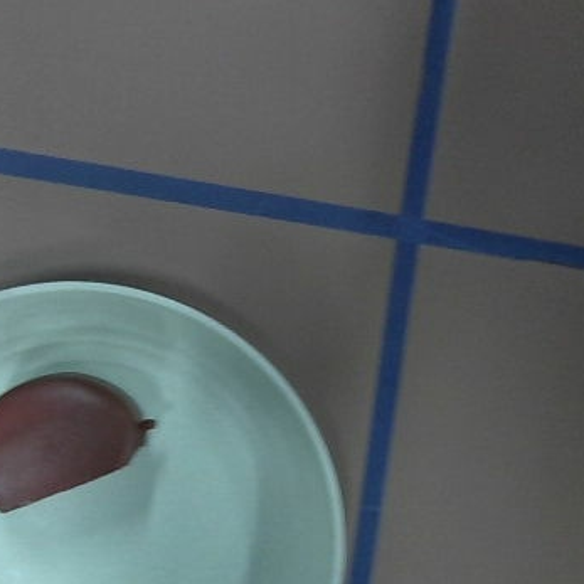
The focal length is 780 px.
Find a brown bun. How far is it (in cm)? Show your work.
Location: (53, 443)
Edge pixels: (35, 379), (76, 486)
Apparent size = sqrt((76 - 35)**2 + (486 - 379)**2) = 115 px
Real size ~ 4.2 cm
Depth = focal length * real size / apparent size = 780 * 4.2 / 115 = 28.5 cm
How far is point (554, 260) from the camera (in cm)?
32.8
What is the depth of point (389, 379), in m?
0.326
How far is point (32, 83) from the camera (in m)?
0.302
